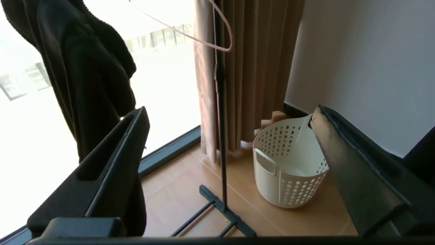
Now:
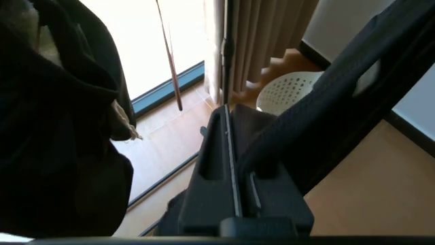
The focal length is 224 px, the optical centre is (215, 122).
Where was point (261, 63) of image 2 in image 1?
[252, 122]
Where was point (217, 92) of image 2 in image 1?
[214, 151]
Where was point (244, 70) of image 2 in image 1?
[237, 126]
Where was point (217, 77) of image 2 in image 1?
[213, 133]
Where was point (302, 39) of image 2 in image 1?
[285, 101]
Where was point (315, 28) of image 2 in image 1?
[293, 91]
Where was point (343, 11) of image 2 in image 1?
[312, 73]
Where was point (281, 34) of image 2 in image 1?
[265, 96]
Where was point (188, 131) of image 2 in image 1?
[186, 191]
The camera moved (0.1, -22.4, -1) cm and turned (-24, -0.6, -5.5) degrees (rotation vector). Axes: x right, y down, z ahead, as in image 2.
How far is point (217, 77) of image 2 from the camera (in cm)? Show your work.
In image 1: (213, 133)
Lens distortion: small
With the camera's turn undone = (213, 133) rotated by (24, 0.6, 5.5) degrees = (219, 35)
Parallax in y = 35 - 77 = -42 px
Pixels from centre = 35 - 122 = -87 px
Depth = (focal length · move down - pixels from centre · move ahead) / parallax = (224 · (-22.4) - (-87) · (-1)) / (-42) = (-5017.6 - 87) / (-42) = -5104.6 / (-42) = 121.5 cm
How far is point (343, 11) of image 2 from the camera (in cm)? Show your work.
In image 1: (312, 73)
Lens distortion: small
With the camera's turn undone = (312, 73) rotated by (24, 0.6, 5.5) degrees = (345, -30)
Parallax in y = -30 - 11 = -41 px
Pixels from centre = -30 - 122 = -152 px
Depth = (focal length · move down - pixels from centre · move ahead) / parallax = (224 · (-22.4) - (-152) · (-1)) / (-41) = (-5017.6 - 152) / (-41) = -5169.6 / (-41) = 126.1 cm
